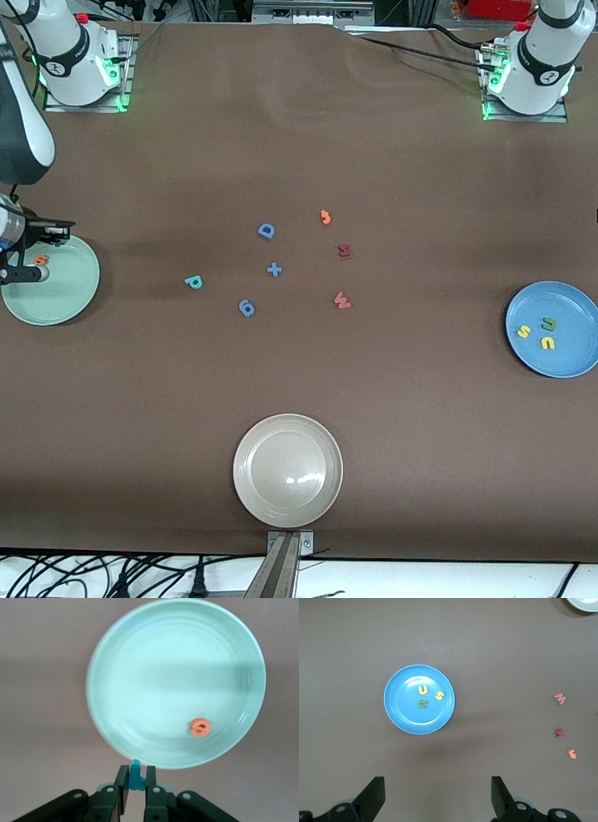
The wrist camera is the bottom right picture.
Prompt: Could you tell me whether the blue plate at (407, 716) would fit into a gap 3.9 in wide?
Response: No

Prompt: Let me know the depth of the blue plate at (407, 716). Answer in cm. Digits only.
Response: 52.9

